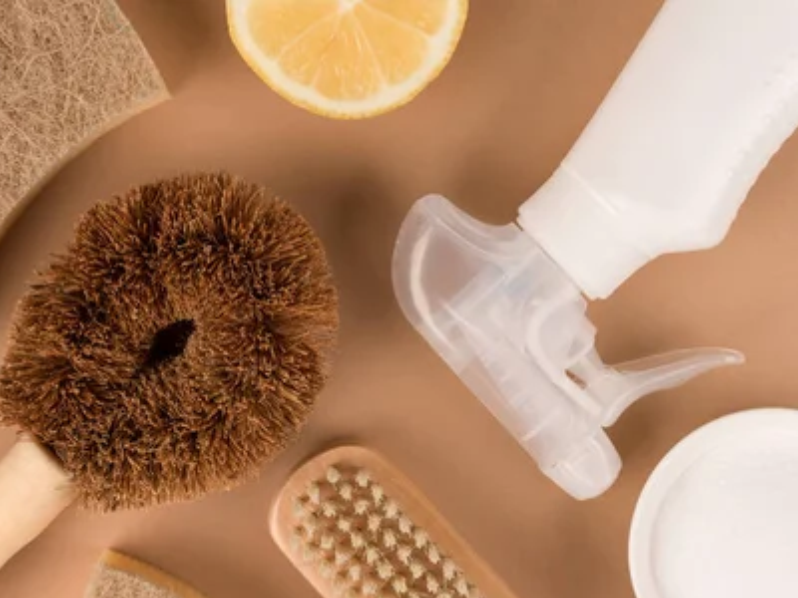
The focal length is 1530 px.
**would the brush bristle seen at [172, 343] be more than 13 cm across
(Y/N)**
N

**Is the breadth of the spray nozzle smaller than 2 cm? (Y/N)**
N

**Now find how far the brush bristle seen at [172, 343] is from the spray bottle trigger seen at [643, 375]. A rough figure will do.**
12 cm

